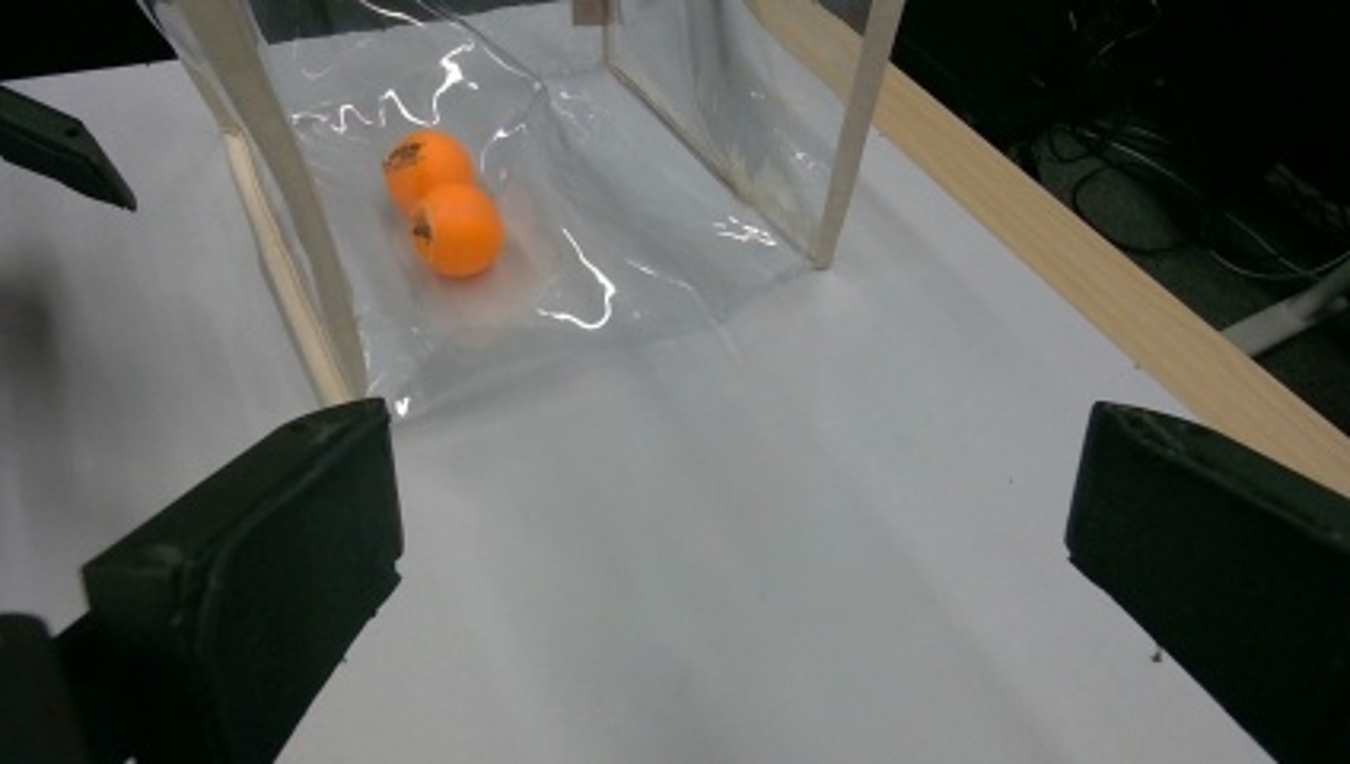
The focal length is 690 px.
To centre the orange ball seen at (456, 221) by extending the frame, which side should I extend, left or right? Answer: left
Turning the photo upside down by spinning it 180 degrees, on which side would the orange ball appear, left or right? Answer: right
